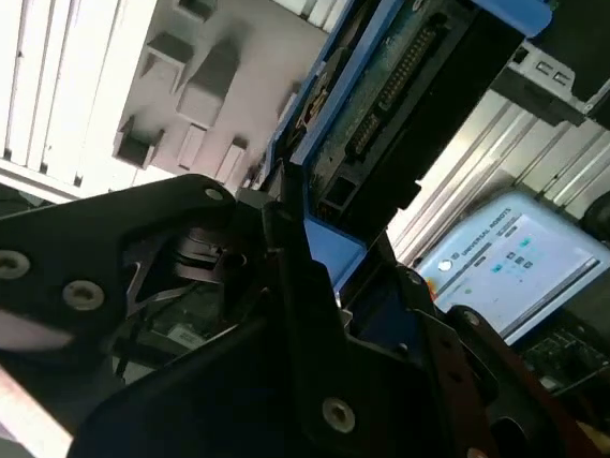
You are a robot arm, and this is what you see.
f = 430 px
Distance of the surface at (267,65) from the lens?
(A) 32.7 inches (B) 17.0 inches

B

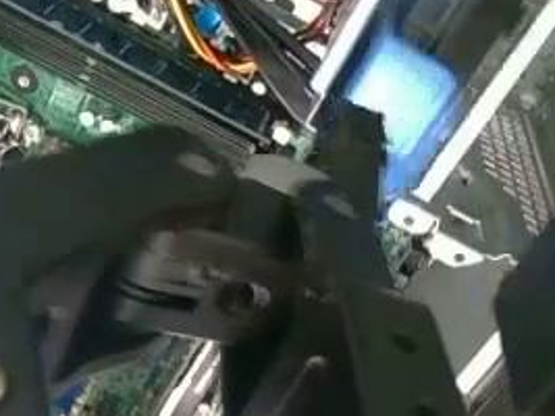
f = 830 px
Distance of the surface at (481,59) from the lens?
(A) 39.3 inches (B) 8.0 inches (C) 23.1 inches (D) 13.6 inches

B

